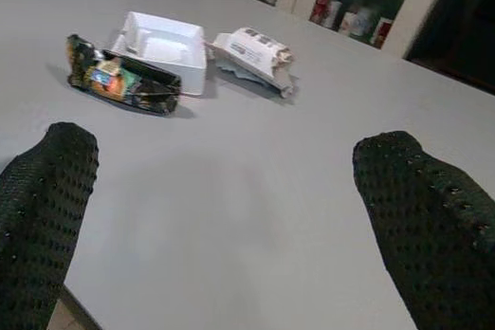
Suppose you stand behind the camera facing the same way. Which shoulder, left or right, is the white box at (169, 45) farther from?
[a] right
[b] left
a
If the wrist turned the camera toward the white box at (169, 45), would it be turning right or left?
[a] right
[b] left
b
